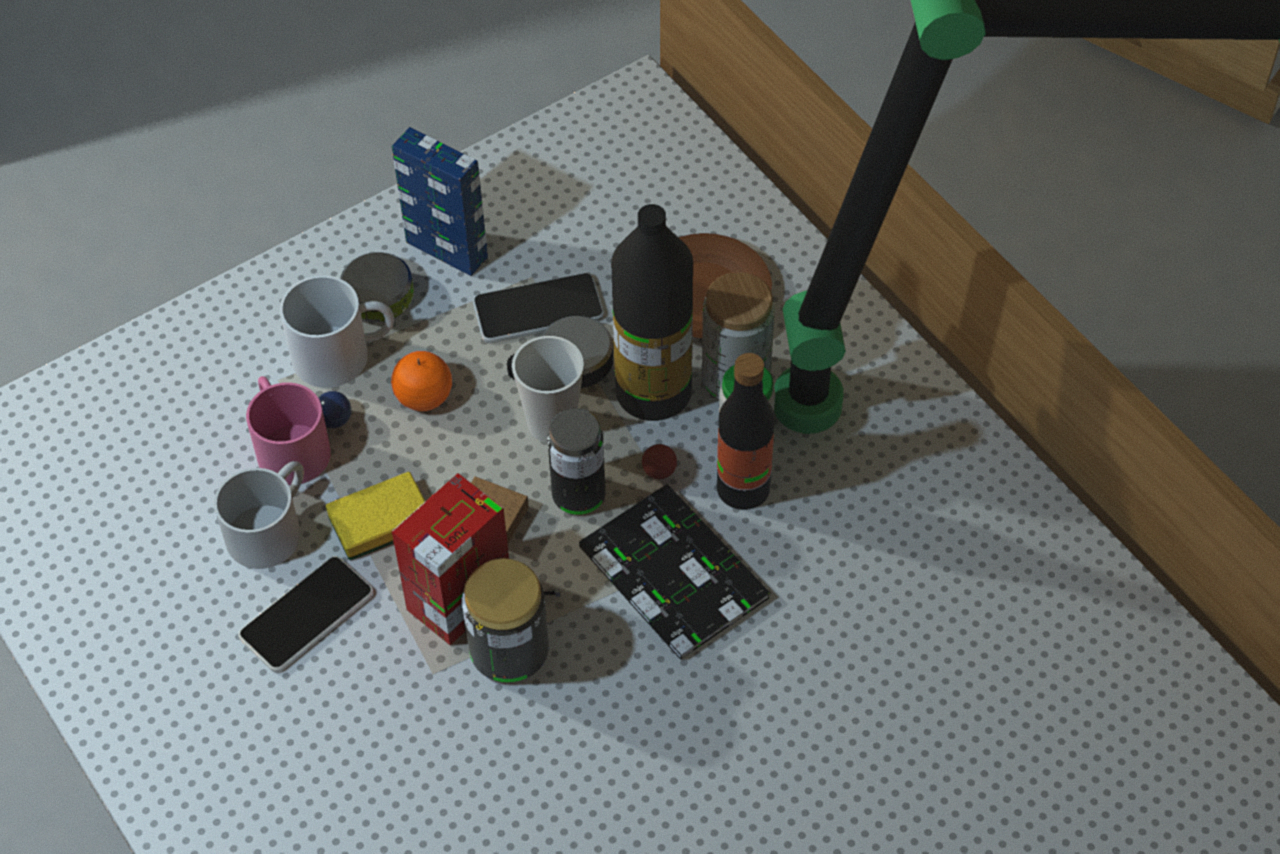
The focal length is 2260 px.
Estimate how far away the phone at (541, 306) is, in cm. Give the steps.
True size ≈ 14.7 cm
Endpoints: (477, 319), (598, 295)
Size in the image = √((598 − 477)² + (319 − 295)²) = 123 px
Distance from the camera = focal length × true size ÷ size in the image = 2260 × 14.7 ÷ 123 = 270.1 cm
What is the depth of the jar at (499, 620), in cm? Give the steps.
True size ≈ 8.2 cm
Endpoints: (466, 626), (545, 614)
Size in the image = √((545 − 466)² + (626 − 614)²) = 80 px
Distance from the camera = focal length × true size ÷ size in the image = 2260 × 8.2 ÷ 80 = 231.7 cm
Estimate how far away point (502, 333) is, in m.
2.640
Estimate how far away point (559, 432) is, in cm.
241.0
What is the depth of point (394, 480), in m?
2.501
